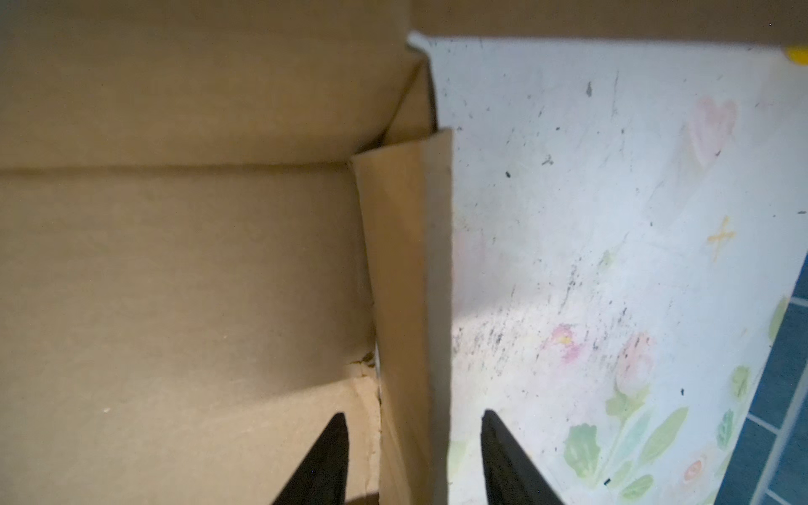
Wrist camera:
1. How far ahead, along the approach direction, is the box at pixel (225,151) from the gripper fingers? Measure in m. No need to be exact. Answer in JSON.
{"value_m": 0.03}
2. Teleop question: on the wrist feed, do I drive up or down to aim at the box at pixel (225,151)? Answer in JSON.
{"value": "up"}
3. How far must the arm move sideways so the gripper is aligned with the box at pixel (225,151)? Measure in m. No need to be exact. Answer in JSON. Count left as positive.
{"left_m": 0.05}
